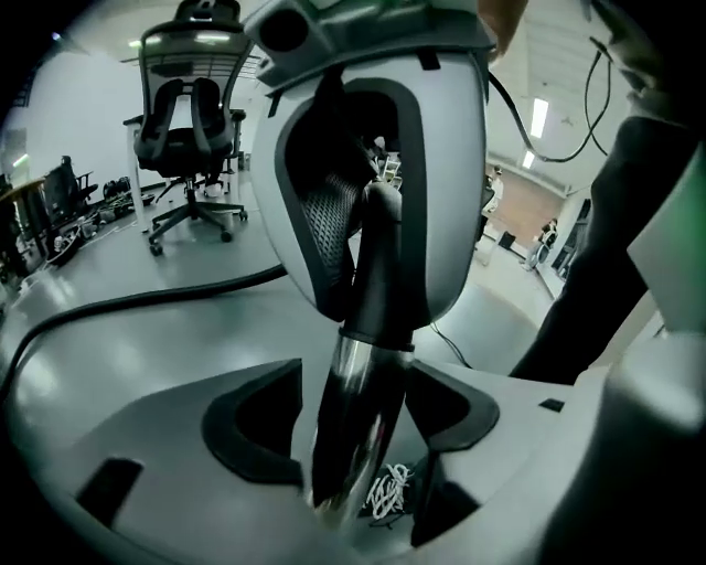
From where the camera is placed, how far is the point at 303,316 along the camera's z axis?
1.711ft

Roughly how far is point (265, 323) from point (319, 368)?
212mm

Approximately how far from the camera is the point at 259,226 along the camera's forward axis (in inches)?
39.73

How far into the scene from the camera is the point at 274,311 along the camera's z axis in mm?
508

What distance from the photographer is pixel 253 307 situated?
19.67 inches

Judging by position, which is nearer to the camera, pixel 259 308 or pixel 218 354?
pixel 218 354

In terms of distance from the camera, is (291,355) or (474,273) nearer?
(291,355)

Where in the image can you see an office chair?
(186,121)

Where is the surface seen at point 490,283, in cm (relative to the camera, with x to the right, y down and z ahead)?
(172.8, 4.7, 174.1)

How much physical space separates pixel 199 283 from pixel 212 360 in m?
0.348

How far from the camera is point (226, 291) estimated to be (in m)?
0.492

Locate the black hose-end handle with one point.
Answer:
[382, 266]

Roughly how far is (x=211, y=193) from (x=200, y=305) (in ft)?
6.681

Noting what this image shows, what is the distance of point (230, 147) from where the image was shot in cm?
56.9

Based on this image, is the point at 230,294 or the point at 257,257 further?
the point at 257,257

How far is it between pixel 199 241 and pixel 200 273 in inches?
13.47

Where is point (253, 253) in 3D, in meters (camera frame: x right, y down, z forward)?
(-0.483, -0.128, 0.743)

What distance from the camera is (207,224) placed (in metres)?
0.902

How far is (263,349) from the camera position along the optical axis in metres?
0.399
